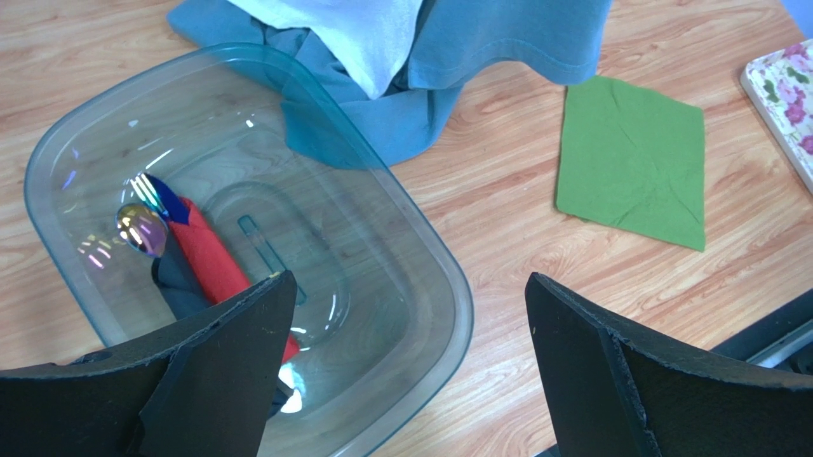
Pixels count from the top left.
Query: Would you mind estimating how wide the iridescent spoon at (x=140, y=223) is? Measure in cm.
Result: 4.9 centimetres
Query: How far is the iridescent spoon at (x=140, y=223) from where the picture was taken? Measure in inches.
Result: 14.6 inches
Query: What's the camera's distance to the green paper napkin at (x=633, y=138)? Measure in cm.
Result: 51.4 centimetres
